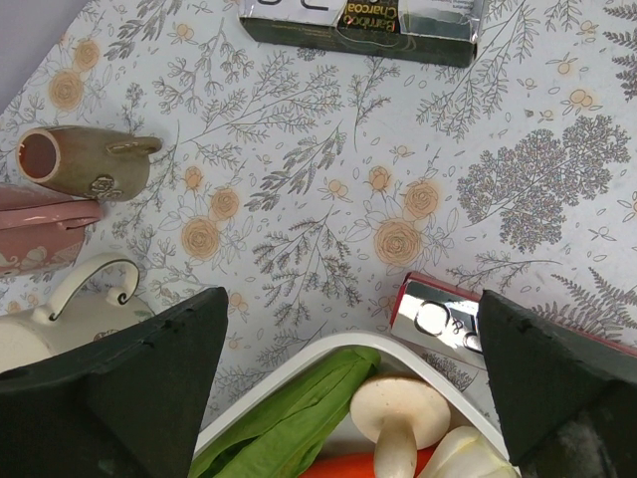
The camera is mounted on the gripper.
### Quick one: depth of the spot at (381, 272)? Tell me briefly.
Estimated at 0.362 m.

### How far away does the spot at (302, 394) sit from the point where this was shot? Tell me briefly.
It's roughly 0.339 m from the lens.

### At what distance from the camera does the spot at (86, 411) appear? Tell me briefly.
Looks like 0.076 m.

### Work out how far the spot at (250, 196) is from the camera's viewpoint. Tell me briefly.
0.392 m.

